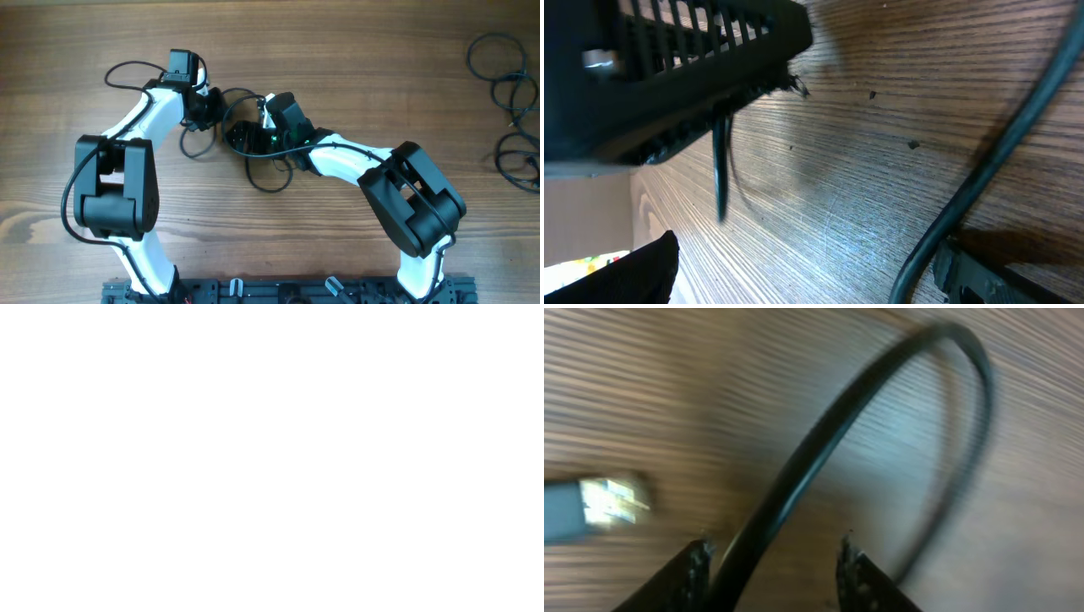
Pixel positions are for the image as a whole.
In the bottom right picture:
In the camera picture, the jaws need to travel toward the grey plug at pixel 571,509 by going up.
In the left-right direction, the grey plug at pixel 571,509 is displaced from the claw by 5.3 cm to the left.
